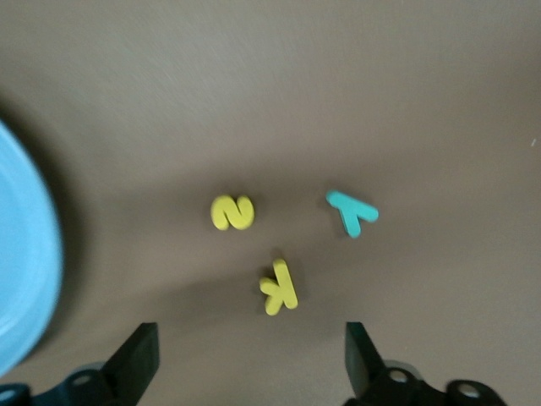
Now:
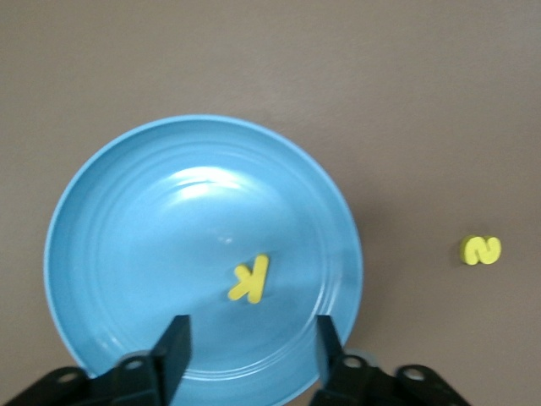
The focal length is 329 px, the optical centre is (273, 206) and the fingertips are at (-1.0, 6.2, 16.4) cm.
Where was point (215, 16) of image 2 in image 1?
out of view
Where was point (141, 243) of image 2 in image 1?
out of view
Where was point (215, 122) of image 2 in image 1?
out of view
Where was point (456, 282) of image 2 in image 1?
[210, 249]
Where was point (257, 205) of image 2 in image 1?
out of view
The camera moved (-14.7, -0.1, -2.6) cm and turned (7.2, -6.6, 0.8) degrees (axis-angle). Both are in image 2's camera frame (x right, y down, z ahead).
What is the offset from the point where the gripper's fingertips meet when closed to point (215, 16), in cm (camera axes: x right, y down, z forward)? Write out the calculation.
Same point in image 1: out of view, so can't triangulate
Estimated depth ≈ 21.3 cm
Right of the camera ≈ -3.8 cm
Down from the camera ≈ -12.5 cm
From the fingertips = (right, down, depth) - fingertips = (-3.8, -12.5, 21.3) - (-1.0, 6.2, 16.4) = (-2.8, -18.7, 4.9) cm
Would the fingertips close on that exact spot? no
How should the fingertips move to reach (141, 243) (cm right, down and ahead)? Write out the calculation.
Same point in image 1: out of view, so can't triangulate
Estimated depth ≈ 21.9 cm
Right of the camera = (x - centre x) · depth / focal length = (141 - 273) · 21.9 / 329 = -8.8 cm
Down from the camera = (y - centre y) · depth / focal length = (243 - 206) · 21.9 / 329 = 2.5 cm
From the fingertips = (right, down, depth) - fingertips = (-8.8, 2.5, 21.9) - (-1.0, 6.2, 16.4) = (-7.8, -3.7, 5.5) cm
Would the fingertips close on that exact spot? no
